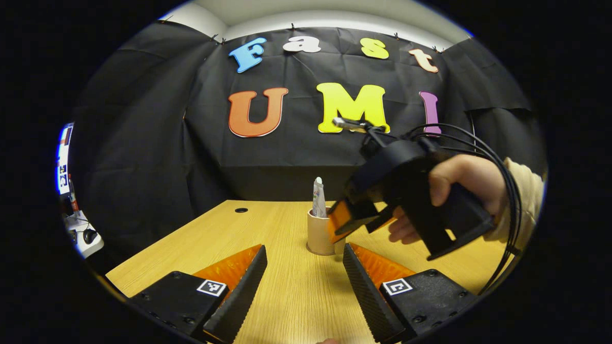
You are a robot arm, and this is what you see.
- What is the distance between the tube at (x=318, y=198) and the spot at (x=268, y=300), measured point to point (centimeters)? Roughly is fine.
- 22 cm
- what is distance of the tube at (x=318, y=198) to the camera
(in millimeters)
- 302 mm
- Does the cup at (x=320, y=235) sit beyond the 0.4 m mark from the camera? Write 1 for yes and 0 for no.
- 0
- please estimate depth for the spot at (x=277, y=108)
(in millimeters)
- 680 mm
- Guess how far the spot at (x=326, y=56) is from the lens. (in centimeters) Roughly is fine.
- 68 cm
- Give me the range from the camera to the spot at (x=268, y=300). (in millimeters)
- 162 mm
